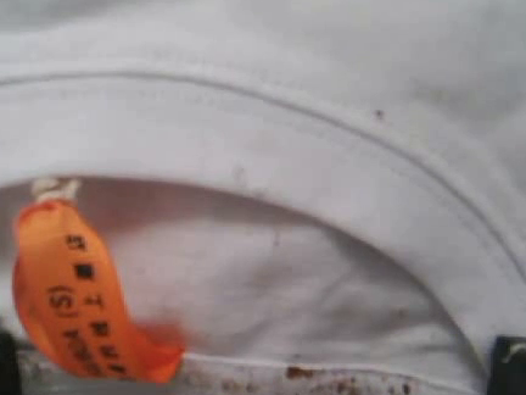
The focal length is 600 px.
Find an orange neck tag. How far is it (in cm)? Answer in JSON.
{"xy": [71, 295], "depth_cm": 9.4}
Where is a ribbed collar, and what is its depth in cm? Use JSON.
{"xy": [266, 138], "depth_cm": 10.8}
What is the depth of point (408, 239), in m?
0.111
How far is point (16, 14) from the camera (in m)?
0.105
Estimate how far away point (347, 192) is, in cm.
11.0
